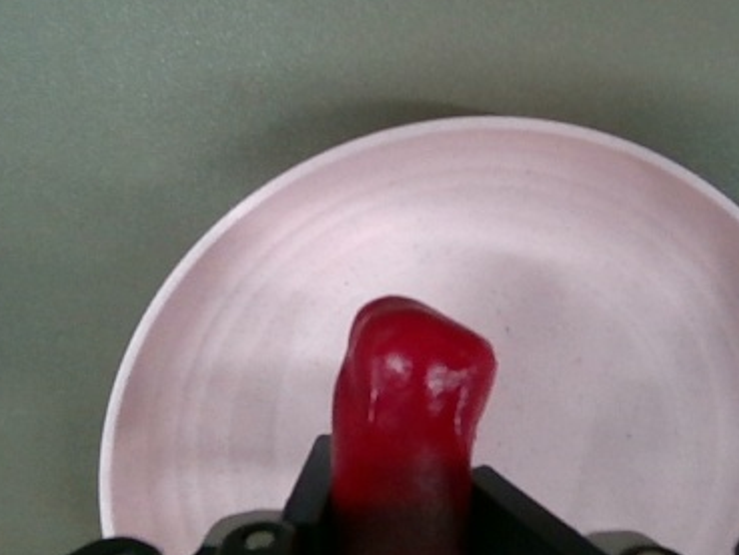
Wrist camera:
The pink plate @ (x=651, y=311) lies at roughly 21.2 centimetres from the camera.
The distance from the camera to the chili @ (x=409, y=421) is 13.6 centimetres.
The vector from the spot at pixel (x=653, y=125) to the pink plate @ (x=651, y=311) has a length of 5.3 centimetres.
The distance of the spot at pixel (x=193, y=111) from the chili @ (x=409, y=421) is about 11.8 centimetres.
The spot at pixel (x=639, y=87) lies at a distance from the spot at pixel (x=699, y=185) of about 3.7 centimetres.
Weighing the spot at pixel (x=193, y=111) against the spot at pixel (x=699, y=185) for camera distance, the nearer is the spot at pixel (x=699, y=185).
